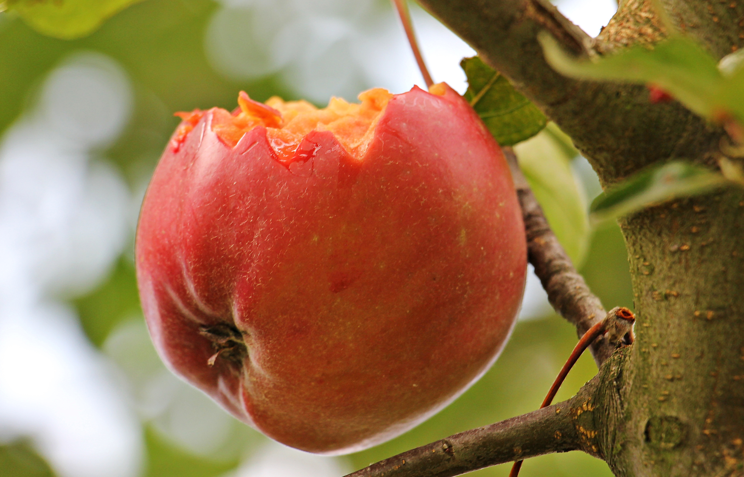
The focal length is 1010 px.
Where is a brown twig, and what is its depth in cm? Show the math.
Location: (557, 268)
Edges: (504, 147), (603, 361)
Span in the image = √((603 − 504)² + (361 − 147)²) = 236 px
Real span ≈ 5.4 cm
Depth = focal length × real span ÷ span in the image = 1010 × 5.4 ÷ 236 = 23.1 cm
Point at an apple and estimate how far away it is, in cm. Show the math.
Location: (333, 262)
Edges: (139, 286), (523, 235)
Span in the image = √((523 − 139)² + (286 − 235)²) = 387 px
Real span ≈ 7.5 cm
Depth = focal length × real span ÷ span in the image = 1010 × 7.5 ÷ 387 = 19.6 cm
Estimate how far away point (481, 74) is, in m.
0.24
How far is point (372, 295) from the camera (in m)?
0.19
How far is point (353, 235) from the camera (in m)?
0.19
